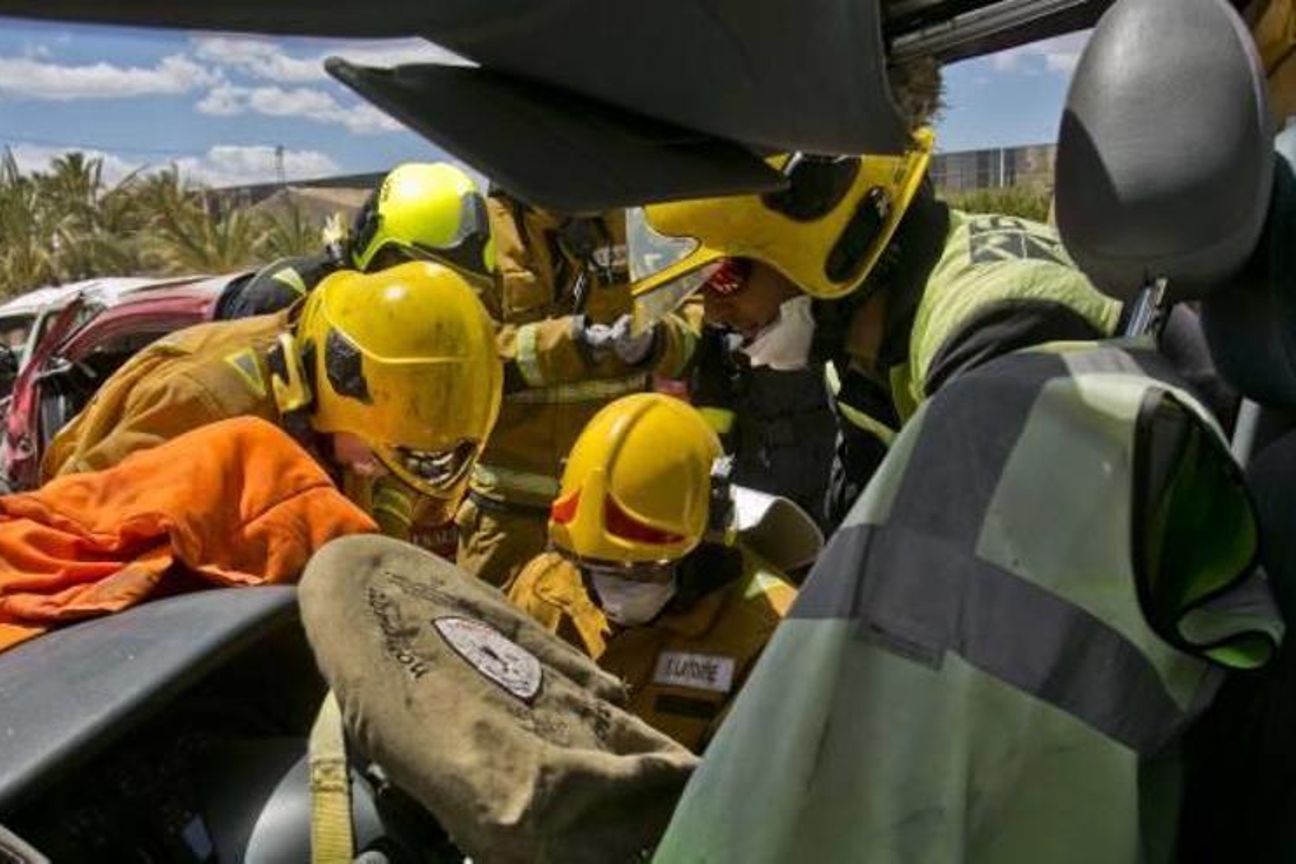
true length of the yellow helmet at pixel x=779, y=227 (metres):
0.3
